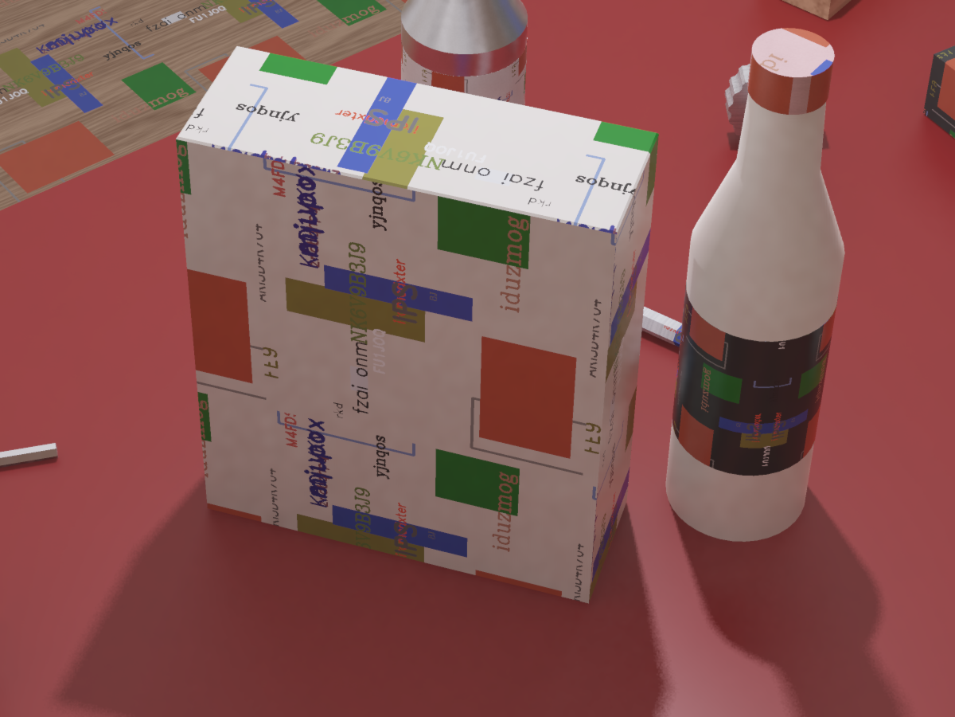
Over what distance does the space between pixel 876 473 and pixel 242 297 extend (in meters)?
0.296

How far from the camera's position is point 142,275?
1.138 meters

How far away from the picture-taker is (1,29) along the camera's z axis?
2.431 m

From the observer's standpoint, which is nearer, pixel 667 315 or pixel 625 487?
pixel 625 487

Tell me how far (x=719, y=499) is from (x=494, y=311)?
16.1 cm

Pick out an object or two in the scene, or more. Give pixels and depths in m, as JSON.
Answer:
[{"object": "box", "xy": [416, 316], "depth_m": 0.917}]

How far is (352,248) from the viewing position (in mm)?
903

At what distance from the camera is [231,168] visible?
89.5cm

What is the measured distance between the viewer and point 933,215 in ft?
3.872

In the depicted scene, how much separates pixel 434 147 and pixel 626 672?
23.0 cm

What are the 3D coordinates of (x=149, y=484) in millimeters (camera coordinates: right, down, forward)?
(-140, 54, 1041)

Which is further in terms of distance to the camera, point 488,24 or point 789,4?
point 789,4

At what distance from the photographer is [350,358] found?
94.3cm

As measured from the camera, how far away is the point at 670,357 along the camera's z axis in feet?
3.623

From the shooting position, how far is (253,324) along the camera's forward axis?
3.106 ft

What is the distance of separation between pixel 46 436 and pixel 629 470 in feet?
0.834

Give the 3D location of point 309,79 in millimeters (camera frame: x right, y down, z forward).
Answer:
(-63, -105, 920)
